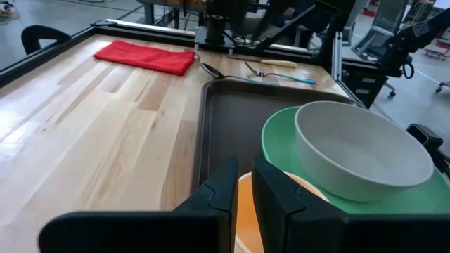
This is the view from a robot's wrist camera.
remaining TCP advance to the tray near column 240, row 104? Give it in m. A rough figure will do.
About 0.37 m.

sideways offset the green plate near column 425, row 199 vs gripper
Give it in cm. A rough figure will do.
Right: 25 cm.

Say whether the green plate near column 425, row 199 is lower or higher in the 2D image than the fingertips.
Lower.

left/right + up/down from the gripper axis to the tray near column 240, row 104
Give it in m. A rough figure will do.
Right: 0.02 m; down: 0.06 m.

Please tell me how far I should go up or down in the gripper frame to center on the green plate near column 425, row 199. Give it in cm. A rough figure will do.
Down: 13 cm.

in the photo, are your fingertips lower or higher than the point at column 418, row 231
Higher.

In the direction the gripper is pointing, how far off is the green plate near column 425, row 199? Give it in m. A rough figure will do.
About 0.15 m.

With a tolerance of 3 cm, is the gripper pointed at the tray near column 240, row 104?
Nope.

